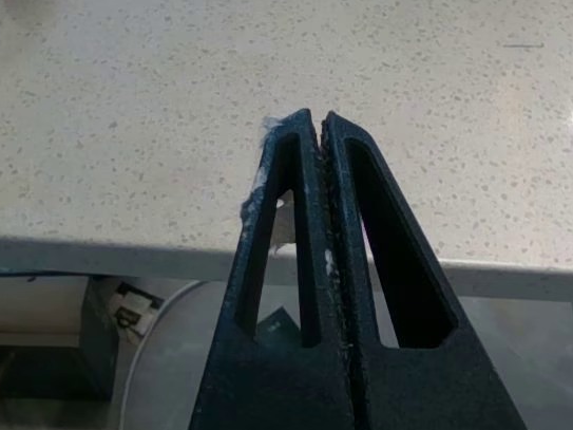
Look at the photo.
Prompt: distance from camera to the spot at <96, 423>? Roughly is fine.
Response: The spot at <96, 423> sits about 119 cm away.

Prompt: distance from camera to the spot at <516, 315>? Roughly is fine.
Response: The spot at <516, 315> sits about 129 cm away.

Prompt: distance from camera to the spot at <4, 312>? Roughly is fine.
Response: The spot at <4, 312> sits about 100 cm away.

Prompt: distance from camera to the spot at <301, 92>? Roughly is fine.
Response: The spot at <301, 92> sits about 41 cm away.

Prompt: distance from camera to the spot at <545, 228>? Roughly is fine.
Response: The spot at <545, 228> sits about 37 cm away.

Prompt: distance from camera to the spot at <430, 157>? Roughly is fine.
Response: The spot at <430, 157> sits about 39 cm away.

